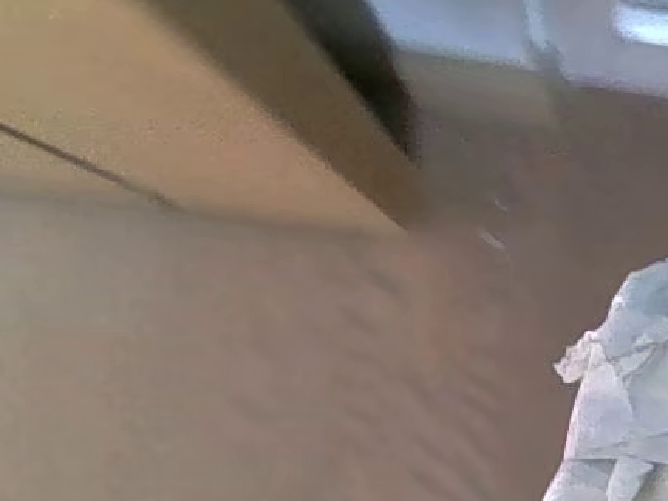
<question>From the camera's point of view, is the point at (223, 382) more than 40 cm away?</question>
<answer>Yes.</answer>
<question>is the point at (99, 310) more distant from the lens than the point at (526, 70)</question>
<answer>Yes.</answer>
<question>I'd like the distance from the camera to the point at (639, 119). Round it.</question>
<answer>66 cm.</answer>
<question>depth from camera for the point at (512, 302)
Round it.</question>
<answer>66 cm.</answer>
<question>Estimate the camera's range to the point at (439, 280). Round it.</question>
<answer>67 cm.</answer>
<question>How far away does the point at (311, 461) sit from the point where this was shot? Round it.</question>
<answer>67 cm.</answer>
